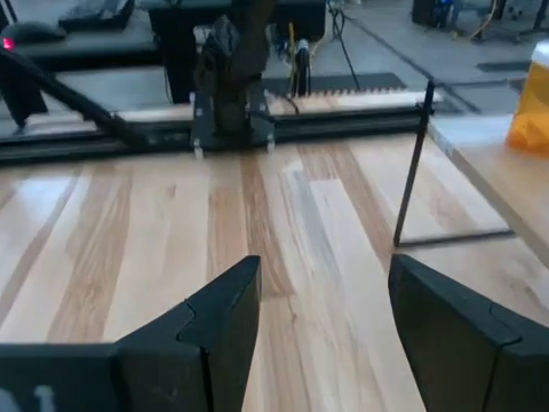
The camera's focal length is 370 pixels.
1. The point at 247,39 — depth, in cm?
45.8 cm
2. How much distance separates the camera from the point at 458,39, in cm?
395.7 cm
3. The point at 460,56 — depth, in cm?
349.7 cm
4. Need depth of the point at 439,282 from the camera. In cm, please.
8.3 cm
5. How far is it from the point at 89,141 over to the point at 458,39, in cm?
444.8 cm
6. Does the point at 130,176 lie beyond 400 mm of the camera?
Yes
